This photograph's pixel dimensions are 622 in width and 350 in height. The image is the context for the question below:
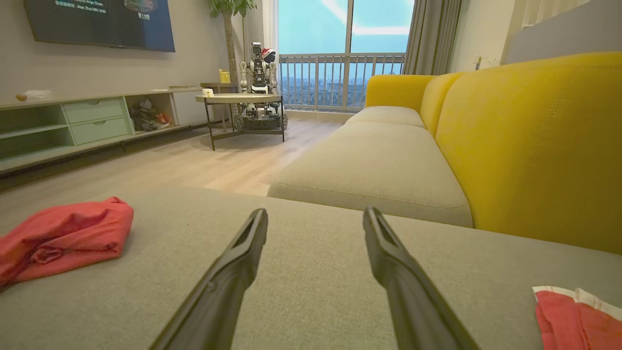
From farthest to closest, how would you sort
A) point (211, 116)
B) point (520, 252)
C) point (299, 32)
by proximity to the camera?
point (299, 32) → point (211, 116) → point (520, 252)

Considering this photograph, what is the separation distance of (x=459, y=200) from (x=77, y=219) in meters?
0.731

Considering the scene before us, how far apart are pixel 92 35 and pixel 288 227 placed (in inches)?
91.67

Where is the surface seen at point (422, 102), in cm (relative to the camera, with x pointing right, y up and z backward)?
(101.8, 66.8, -223.5)

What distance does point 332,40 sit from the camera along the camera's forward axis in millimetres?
3272

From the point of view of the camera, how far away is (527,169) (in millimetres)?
430

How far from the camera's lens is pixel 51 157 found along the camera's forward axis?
1494 millimetres

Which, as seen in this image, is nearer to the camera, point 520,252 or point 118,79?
point 520,252

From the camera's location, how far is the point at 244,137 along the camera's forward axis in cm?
249.2

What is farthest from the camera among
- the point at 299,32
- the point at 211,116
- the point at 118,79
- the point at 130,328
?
the point at 299,32

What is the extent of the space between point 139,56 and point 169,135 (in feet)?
2.705

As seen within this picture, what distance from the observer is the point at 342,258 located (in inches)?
12.59

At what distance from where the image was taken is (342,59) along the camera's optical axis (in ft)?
10.728

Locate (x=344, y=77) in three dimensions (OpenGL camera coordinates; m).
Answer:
(0.451, 1.342, -3.333)

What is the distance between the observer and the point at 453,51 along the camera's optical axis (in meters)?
2.590

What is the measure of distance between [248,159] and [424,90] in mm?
1683

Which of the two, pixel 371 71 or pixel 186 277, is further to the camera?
pixel 371 71

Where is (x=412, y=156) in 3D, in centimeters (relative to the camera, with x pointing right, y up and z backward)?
(35.6, 6.4, -86.1)

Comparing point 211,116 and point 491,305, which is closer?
point 491,305

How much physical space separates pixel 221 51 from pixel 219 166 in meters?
2.016

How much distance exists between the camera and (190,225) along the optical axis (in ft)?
1.287

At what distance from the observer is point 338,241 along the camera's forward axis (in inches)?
13.94

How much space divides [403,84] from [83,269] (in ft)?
8.156
